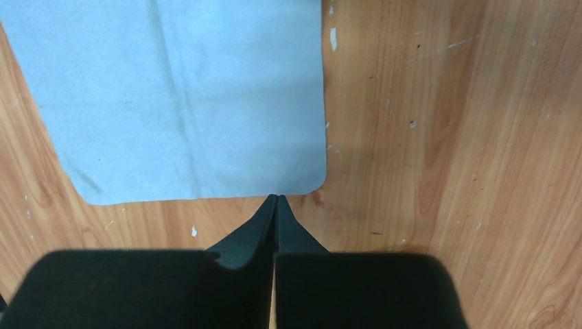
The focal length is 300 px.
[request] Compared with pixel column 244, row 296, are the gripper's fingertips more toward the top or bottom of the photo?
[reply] top
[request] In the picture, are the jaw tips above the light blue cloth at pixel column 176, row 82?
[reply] no
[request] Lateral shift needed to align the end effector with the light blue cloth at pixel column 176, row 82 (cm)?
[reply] left by 4.5 cm
